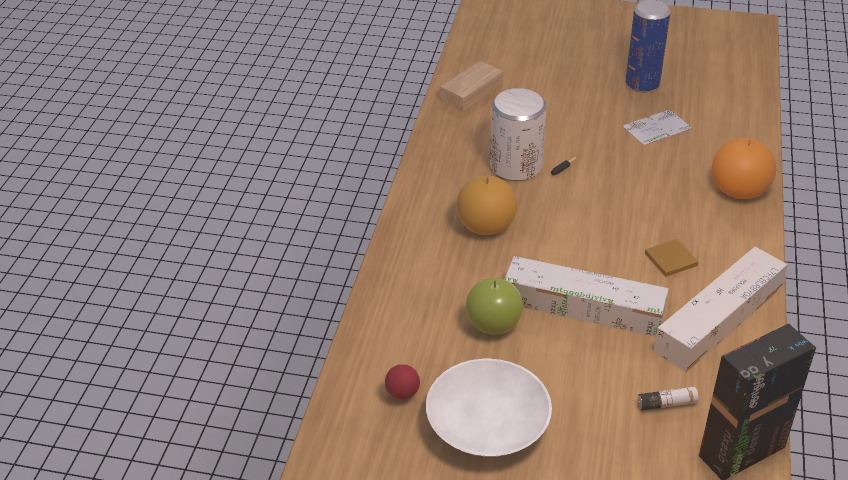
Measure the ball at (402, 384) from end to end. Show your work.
Physical size ≈ 3.9 cm
Endpoints: (402, 364), (402, 399)
Size in the image = 399 − 364 = 35 px
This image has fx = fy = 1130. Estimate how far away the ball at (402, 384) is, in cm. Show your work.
Distance = focal length × physical size ÷ size in the image = 1130 × 3.9 ÷ 35 = 125.9 cm
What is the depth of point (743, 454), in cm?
118.2
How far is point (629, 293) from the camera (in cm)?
135.4
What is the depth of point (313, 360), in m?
2.446
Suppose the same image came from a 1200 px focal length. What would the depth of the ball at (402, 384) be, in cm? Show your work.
Distance = focal length × physical size ÷ size in the image = 1200 × 3.9 ÷ 35 = 133.7 cm
